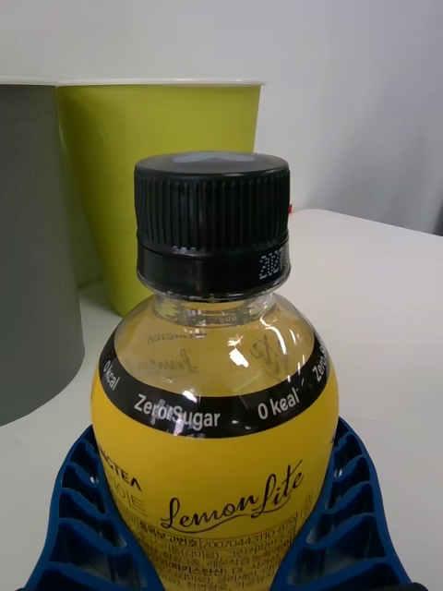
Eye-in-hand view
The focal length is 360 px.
### From the camera's point of view, which is nearer: the surface at x=302, y=215 or the surface at x=85, y=404?
the surface at x=85, y=404

### Tell me how far into the scene the surface at x=82, y=226 sits, measured from the camera. Roughly is fine.
43 cm

### Quick one: depth of the surface at x=424, y=277? Roughly is fine.
50 cm

### depth of the surface at x=131, y=75
Roughly is fine.
42 cm

### Not the pixel distance, the real one: how far is the surface at x=302, y=215 from the surface at x=82, y=226? Roughly is fine.
46 cm

### From the camera, how far is the surface at x=399, y=268? Roughly is fine.
53 cm

